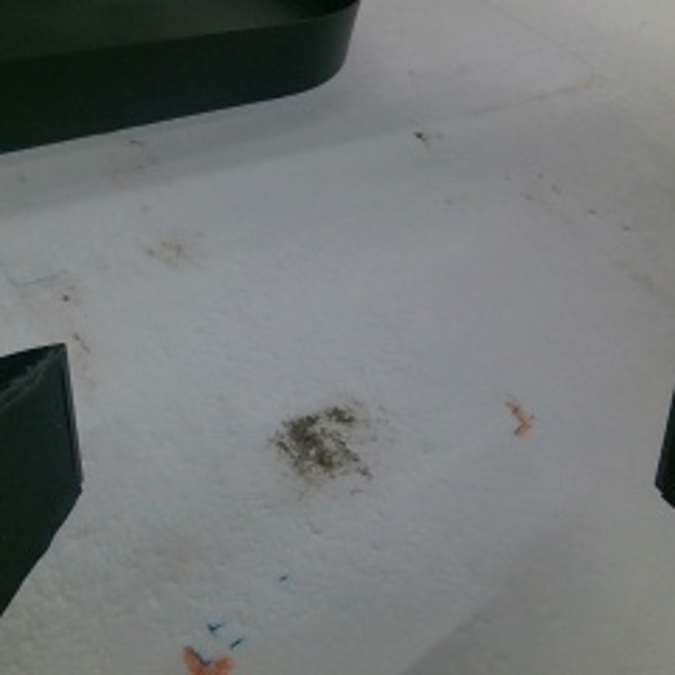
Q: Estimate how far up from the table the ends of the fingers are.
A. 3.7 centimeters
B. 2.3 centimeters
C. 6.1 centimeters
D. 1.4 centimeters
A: A
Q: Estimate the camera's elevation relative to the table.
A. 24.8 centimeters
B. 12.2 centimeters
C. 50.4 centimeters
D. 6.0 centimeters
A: B
